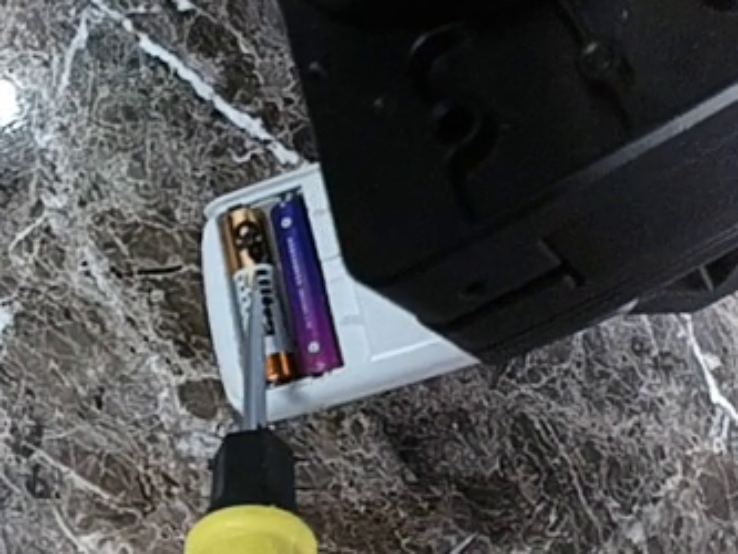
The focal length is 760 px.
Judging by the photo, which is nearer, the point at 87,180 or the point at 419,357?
the point at 419,357

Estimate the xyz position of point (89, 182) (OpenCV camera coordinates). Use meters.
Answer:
(-0.103, -0.035, 0.266)

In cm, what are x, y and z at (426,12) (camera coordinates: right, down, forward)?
(0.7, -2.9, 7.9)

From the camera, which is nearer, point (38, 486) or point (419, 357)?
point (419, 357)

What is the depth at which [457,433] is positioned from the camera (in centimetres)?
30.5

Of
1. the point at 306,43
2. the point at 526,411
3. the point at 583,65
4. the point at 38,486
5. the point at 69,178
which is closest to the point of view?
the point at 583,65

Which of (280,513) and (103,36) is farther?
(103,36)

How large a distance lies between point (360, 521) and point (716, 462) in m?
0.197

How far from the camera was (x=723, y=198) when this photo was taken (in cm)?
7.4

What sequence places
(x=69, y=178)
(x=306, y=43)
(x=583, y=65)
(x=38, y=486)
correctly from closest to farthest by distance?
1. (x=583, y=65)
2. (x=306, y=43)
3. (x=38, y=486)
4. (x=69, y=178)

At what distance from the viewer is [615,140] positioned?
6.6 centimetres

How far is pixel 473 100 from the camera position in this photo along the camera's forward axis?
7.6 centimetres

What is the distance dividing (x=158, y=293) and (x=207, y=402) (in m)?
0.044

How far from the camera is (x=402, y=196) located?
78 mm

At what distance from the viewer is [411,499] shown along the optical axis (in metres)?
0.293

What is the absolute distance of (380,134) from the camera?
0.268 feet

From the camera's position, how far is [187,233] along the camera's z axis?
0.908ft

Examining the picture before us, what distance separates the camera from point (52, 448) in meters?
0.246

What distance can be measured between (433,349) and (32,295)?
0.534 ft

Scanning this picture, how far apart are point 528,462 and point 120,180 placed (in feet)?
0.666

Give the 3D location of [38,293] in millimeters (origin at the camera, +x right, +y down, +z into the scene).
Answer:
(-117, 7, 253)

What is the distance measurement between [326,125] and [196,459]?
0.205 metres

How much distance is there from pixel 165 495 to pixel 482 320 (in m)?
0.206
